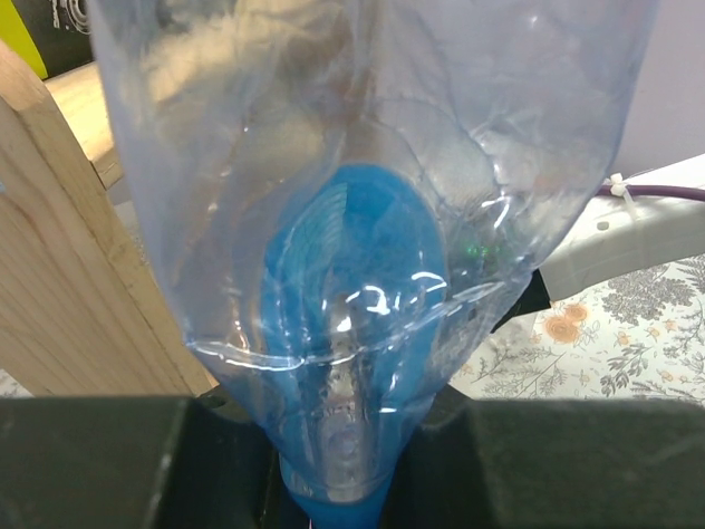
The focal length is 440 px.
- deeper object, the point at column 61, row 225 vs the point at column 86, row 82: the point at column 86, row 82
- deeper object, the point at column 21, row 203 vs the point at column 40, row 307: the point at column 40, row 307
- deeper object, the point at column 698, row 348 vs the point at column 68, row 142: the point at column 698, row 348
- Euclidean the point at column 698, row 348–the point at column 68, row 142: 0.71 m
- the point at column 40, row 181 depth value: 0.15 m
